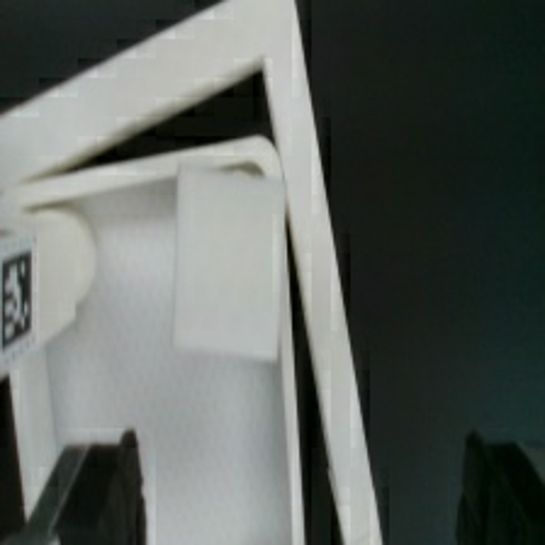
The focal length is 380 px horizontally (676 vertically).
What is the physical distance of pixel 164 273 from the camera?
0.236 metres

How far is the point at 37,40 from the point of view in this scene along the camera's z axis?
22.2 cm

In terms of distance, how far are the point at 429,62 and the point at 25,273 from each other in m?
0.226

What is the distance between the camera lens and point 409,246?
0.246 m

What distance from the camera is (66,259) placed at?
7.77 inches

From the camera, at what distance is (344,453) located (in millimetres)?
224

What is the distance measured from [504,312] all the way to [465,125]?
7.4 cm

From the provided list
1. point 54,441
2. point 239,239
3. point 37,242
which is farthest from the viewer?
point 54,441

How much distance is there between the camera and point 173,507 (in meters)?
0.245

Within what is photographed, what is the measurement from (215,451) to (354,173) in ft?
0.433

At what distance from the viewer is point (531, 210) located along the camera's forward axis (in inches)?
9.83

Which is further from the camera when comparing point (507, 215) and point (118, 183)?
point (507, 215)

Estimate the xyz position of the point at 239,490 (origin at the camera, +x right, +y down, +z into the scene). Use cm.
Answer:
(-2.4, 8.0, 24.7)

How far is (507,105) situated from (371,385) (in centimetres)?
13.2

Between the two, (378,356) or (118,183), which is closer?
(118,183)

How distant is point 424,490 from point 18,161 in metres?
0.266

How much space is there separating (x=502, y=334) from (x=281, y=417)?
14.9 centimetres

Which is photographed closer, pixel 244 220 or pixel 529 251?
pixel 244 220

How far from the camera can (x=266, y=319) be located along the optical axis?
10.5 cm

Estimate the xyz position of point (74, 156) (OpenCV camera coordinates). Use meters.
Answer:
(-0.107, -0.033, 0.204)

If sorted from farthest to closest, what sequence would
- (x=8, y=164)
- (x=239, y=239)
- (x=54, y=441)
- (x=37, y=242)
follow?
(x=54, y=441) > (x=8, y=164) > (x=37, y=242) > (x=239, y=239)

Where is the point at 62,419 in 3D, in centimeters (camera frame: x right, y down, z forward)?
(-13.2, 5.2, 23.7)

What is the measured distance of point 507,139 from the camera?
245mm
